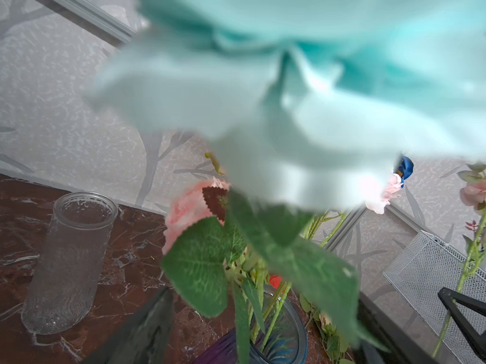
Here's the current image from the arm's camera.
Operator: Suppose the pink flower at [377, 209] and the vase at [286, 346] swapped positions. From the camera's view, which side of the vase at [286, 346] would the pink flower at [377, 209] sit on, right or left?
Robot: left
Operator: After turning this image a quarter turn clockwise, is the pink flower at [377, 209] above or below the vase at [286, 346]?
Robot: below
